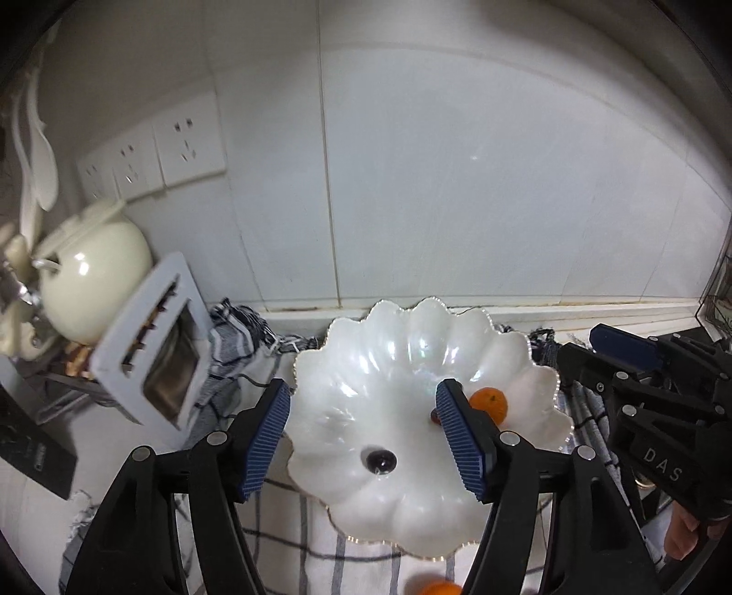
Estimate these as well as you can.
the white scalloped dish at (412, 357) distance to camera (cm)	33.9
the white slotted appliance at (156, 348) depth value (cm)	23.0
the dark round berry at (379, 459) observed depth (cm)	23.5
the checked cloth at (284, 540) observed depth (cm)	19.1
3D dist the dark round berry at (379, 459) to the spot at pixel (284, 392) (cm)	16.7
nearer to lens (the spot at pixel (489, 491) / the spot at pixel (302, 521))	spot at pixel (489, 491)
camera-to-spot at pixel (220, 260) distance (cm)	32.2
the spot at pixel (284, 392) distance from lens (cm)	11.2
